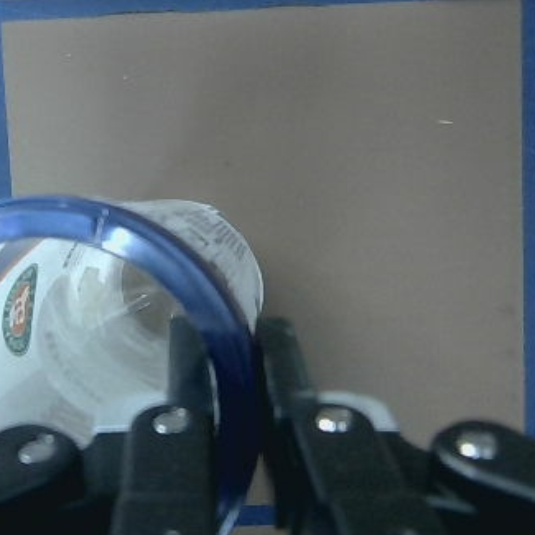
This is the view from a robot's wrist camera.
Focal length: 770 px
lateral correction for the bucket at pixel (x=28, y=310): left
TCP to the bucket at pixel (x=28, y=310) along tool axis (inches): 1.2
